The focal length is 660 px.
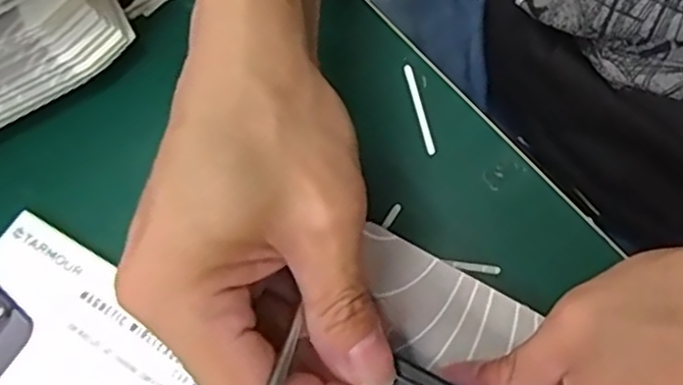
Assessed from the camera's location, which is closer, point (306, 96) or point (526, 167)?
point (306, 96)

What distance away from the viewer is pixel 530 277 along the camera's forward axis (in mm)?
242

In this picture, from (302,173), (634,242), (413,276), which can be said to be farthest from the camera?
(634,242)

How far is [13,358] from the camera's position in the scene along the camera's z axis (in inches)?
10.88

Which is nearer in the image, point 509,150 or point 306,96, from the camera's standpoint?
point 306,96

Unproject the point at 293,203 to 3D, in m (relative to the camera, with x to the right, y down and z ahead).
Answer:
(-0.012, 0.003, 0.198)

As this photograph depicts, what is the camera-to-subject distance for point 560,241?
0.243 m

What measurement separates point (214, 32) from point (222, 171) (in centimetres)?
4.9

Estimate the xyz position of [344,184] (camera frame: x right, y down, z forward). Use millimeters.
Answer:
(2, -3, 202)

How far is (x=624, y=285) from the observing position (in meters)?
0.187

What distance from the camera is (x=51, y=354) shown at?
0.897 ft

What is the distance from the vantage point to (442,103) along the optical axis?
27.8 centimetres

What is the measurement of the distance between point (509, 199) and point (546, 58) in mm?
130

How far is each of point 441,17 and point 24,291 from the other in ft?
0.978

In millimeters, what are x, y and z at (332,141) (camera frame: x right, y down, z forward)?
(-1, -16, 204)

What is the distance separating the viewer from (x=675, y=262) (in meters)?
0.182

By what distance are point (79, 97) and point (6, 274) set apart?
7.9 centimetres

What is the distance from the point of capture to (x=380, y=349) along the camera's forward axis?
212 mm

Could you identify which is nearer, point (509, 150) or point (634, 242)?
point (509, 150)

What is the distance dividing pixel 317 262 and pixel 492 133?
0.103 metres

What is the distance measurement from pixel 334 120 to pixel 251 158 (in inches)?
1.11

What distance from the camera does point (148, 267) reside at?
19.1 centimetres

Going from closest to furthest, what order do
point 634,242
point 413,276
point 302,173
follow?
point 302,173 < point 413,276 < point 634,242
